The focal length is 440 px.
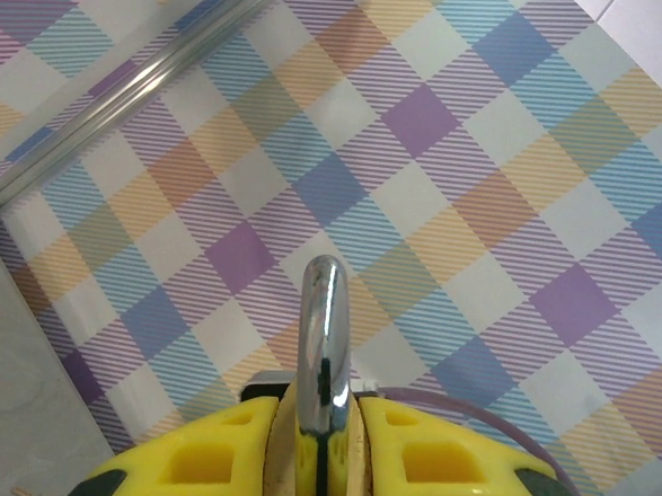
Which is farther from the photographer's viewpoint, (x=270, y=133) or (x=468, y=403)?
(x=270, y=133)

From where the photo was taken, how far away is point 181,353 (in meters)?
0.689

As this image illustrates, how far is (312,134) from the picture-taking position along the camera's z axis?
0.712 metres

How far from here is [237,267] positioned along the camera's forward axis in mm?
698

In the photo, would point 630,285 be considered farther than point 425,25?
No

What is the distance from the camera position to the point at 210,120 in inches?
28.87

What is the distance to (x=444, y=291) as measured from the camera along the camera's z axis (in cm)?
66.3

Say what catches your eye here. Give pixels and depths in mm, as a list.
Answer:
- steel shackle [325, 334]: 72 mm

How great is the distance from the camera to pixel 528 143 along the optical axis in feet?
2.205

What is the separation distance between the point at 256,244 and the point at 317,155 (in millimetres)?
171

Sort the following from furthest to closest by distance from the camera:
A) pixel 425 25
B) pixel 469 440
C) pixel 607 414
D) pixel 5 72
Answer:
pixel 425 25 > pixel 607 414 > pixel 5 72 > pixel 469 440

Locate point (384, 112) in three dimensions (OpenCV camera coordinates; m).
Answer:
(0.083, -0.214, 0.703)

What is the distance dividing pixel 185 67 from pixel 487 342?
0.657 meters

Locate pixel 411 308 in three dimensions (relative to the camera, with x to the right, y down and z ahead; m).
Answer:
(0.119, 0.090, 0.665)

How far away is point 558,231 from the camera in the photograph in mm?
654

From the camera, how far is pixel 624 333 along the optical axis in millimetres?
632

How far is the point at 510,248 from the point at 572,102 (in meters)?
0.238

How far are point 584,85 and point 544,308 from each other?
337 mm
